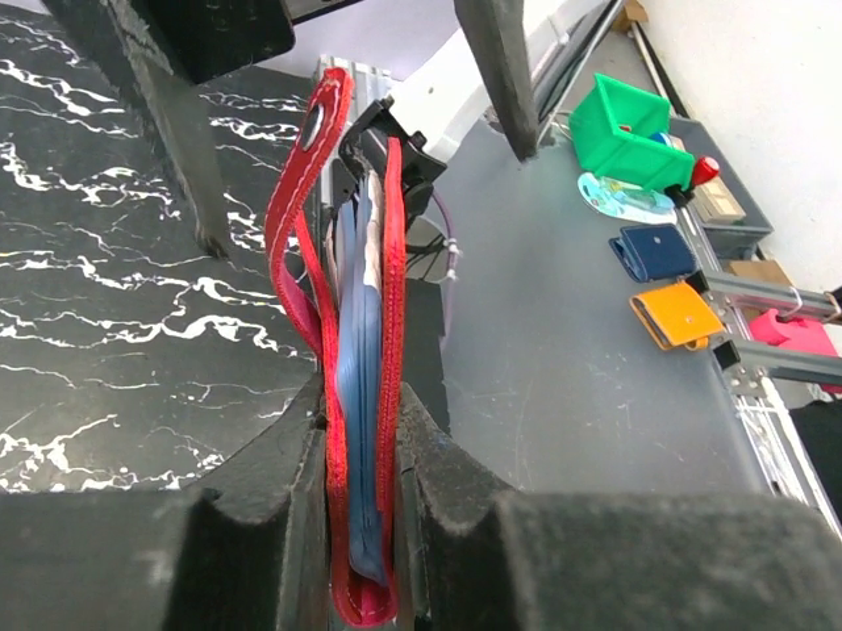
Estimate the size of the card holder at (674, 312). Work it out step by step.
Physical span ≈ 8.7 cm
Edge pixels: (658, 289), (700, 349)
Apparent span = √((700 − 658)² + (349 − 289)²) = 73 px
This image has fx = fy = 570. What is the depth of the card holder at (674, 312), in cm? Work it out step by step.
Distance from the camera = focal length × physical span ÷ apparent span = 570 × 8.7 ÷ 73 = 67.9 cm
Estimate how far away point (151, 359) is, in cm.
46.0
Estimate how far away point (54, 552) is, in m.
0.03
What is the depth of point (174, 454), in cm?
42.7
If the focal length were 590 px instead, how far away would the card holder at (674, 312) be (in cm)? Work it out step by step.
Distance from the camera = focal length × physical span ÷ apparent span = 590 × 8.7 ÷ 73 = 70.3 cm
